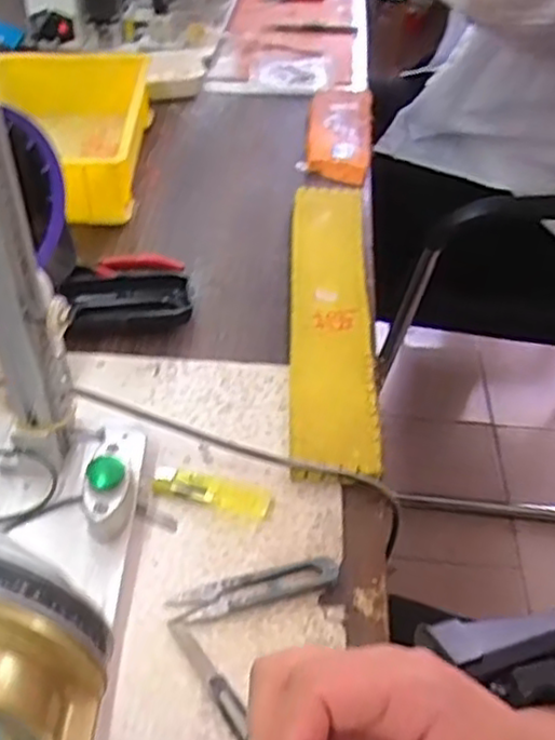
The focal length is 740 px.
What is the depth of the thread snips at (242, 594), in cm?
44.2
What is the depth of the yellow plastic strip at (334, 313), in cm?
61.4
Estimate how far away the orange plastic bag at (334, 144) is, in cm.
81.5
